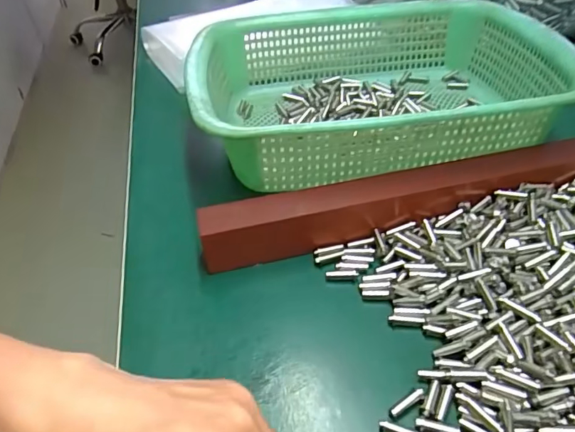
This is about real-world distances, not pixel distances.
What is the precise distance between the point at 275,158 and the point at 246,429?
190 mm

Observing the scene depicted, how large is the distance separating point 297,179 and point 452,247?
0.392ft

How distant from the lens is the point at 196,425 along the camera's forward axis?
181 mm

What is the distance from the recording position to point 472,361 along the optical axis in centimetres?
25.5

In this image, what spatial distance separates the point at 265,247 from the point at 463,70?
31.1 cm

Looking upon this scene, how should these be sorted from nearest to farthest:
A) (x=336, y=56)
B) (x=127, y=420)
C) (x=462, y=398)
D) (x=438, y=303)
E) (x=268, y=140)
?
(x=127, y=420), (x=462, y=398), (x=438, y=303), (x=268, y=140), (x=336, y=56)

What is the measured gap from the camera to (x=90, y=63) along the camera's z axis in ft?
8.182

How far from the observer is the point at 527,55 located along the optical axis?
0.404 metres

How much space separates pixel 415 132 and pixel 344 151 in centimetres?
5.0

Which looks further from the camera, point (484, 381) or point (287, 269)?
point (287, 269)

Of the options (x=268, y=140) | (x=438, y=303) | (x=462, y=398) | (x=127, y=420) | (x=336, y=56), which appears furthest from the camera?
(x=336, y=56)

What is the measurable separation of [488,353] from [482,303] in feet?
0.124

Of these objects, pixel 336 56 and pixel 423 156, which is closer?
pixel 423 156

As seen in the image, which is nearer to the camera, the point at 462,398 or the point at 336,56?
the point at 462,398

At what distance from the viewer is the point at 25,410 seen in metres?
0.195

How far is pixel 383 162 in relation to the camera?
341 millimetres

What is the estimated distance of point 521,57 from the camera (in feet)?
1.358

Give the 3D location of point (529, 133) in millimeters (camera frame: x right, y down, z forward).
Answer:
(177, -60, 341)

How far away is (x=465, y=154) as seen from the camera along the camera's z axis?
1.131 ft

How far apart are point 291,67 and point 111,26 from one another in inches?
94.63

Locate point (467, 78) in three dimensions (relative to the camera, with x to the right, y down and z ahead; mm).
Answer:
(181, -139, 469)

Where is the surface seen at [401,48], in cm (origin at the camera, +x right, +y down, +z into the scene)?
(11.8, -17.3, 48.2)

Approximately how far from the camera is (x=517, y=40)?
0.416m
